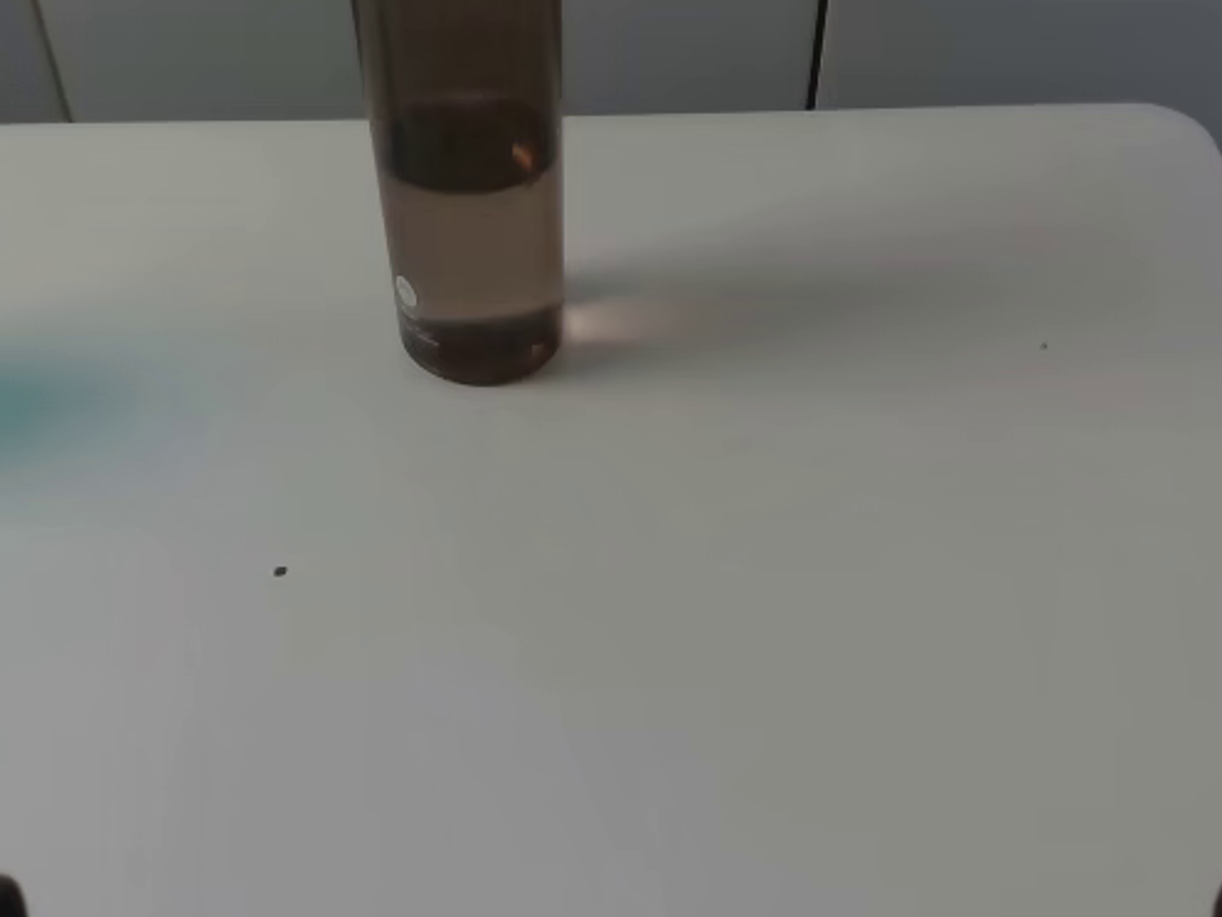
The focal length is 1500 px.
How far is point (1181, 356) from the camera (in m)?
0.57
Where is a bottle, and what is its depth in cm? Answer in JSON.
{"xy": [476, 188], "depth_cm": 49.6}
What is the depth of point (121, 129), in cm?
67.9
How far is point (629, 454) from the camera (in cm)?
53.5
